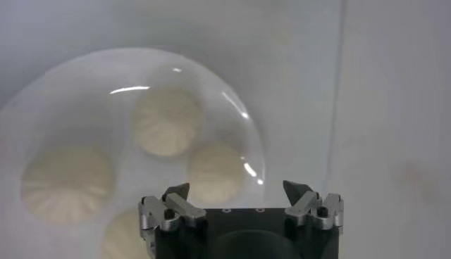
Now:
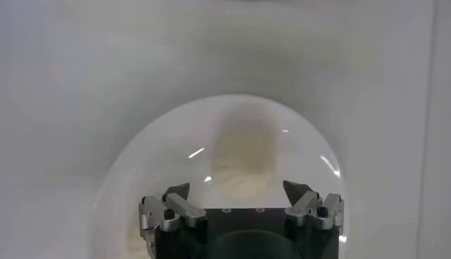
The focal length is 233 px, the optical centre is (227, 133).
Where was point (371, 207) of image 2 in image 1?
hidden
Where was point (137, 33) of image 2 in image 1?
out of view
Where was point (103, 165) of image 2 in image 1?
[6, 100]
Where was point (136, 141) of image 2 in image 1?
[51, 76]
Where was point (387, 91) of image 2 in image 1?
[305, 77]
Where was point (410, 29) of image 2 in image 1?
[324, 30]
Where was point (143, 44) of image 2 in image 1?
out of view
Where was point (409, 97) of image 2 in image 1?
[322, 86]
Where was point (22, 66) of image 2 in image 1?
out of view
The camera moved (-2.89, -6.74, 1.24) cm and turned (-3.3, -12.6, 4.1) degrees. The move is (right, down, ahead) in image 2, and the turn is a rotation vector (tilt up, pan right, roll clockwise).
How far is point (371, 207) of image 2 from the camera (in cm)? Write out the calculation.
Match in image 1: hidden, so can't triangulate
Depth by eye ≈ 34.4 cm
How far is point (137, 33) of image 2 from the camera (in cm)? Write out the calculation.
Match in image 1: out of view, so can't triangulate
Depth by eye ≈ 25.8 cm
